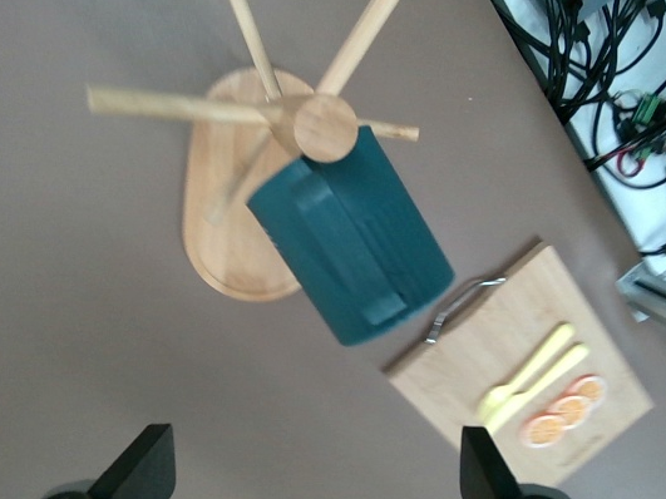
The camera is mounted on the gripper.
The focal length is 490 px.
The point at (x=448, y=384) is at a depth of fifty-seven centimetres.
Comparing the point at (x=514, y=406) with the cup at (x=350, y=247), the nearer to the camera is the cup at (x=350, y=247).
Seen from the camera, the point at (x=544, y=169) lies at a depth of fifty-three centimetres.
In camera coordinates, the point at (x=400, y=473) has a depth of sixty-one centimetres.
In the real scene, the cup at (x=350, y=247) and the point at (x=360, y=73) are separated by thirty centimetres, point to point.
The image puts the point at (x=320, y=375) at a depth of fifty-four centimetres.
